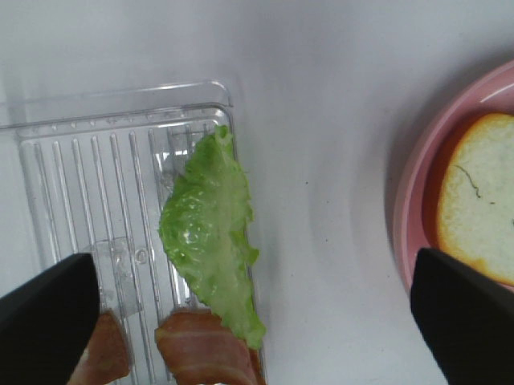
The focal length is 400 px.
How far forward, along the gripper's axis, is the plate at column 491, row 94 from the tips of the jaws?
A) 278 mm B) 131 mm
B
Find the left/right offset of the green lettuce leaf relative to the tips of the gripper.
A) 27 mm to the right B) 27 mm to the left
B
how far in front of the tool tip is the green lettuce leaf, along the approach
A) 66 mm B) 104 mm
B
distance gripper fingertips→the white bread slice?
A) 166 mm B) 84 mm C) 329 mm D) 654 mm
A
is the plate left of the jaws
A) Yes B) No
B
